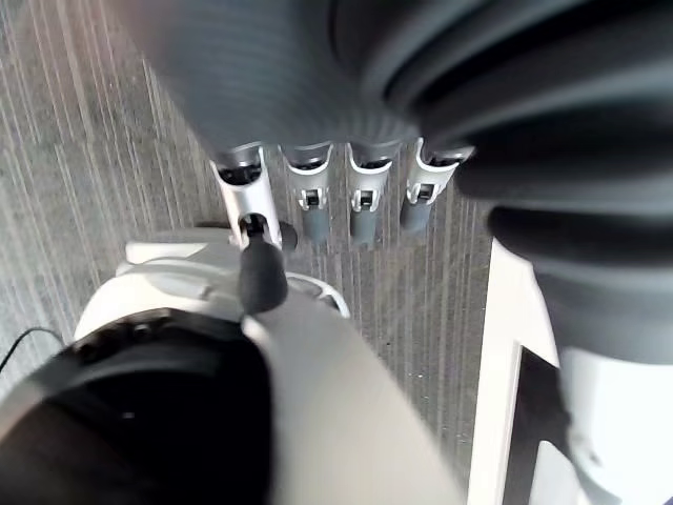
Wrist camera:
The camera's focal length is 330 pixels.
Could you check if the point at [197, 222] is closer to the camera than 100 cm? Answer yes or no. Yes
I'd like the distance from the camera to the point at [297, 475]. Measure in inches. 3.7 in
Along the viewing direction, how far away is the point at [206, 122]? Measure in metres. 0.085 m
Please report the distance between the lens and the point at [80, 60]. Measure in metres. 0.450 m
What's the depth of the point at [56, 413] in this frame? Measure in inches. 4.3 in
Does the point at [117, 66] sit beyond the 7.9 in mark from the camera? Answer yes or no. Yes
